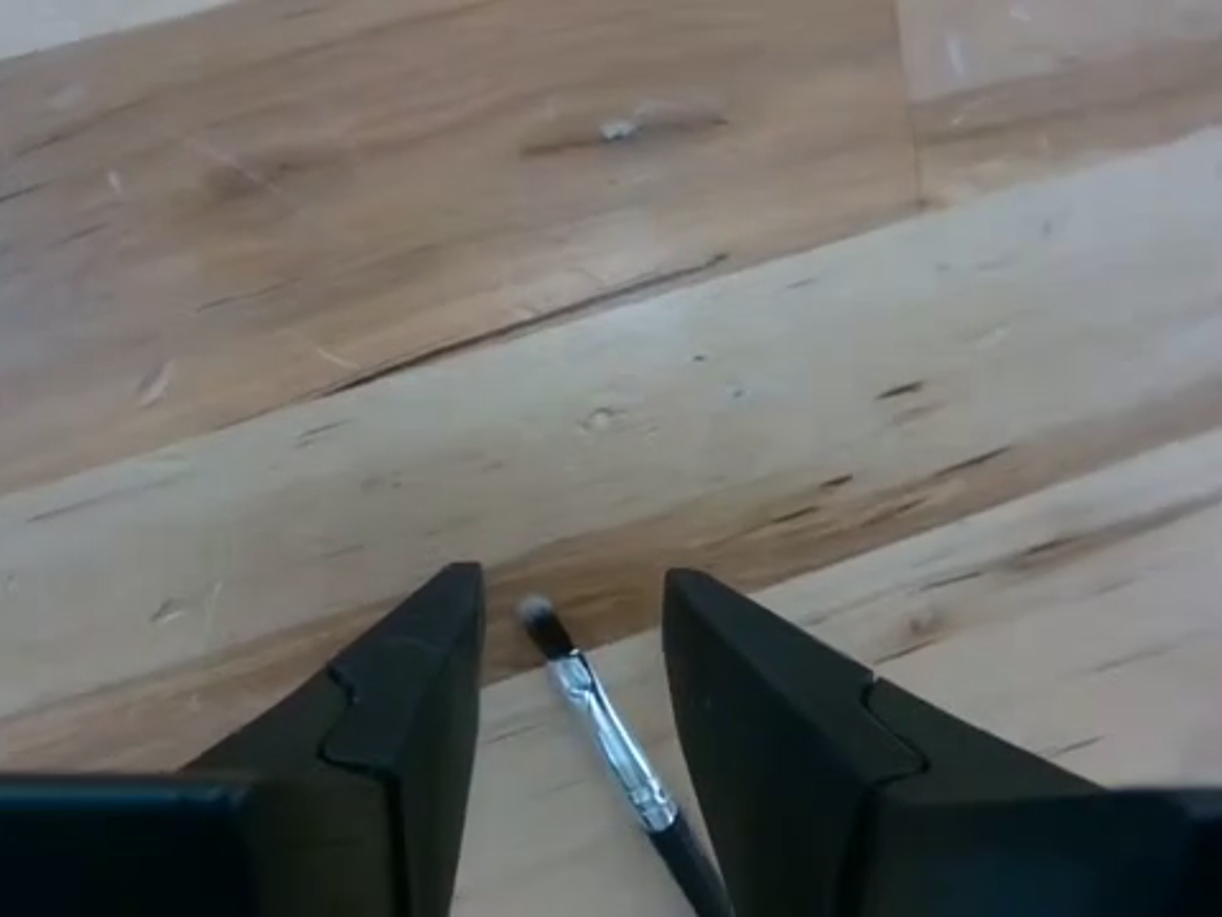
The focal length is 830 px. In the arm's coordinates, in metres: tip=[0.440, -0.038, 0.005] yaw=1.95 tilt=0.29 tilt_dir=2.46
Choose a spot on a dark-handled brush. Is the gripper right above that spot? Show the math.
Dark-handled brush: pixel (647, 798)
Spot straight below the gripper: (567, 609)
Offset right in the picture ≈ 0.007 m
Offset up in the picture ≈ -0.022 m
Picture right, in the arm's axes = (cos(yaw), sin(yaw)) = (cos(1.95), sin(1.95)) = (-0.370, 0.929)
Picture up, in the arm's axes = (-sin(yaw), cos(yaw)) = (-0.929, -0.370)
Move = offset right × picture right + offset up × picture up = 0.007 × (-0.370, 0.929) + (-0.022) × (-0.929, -0.370) = (0.018, 0.015) m
Goal = tip + move = (0.440, -0.038) + (0.018, 0.015) = (0.458, -0.023) m
Length of the move = √(0.018² + 0.015²) = 0.023 m
Lined up (within 0.02 m)? 0.023 ≥ 0.02, so no
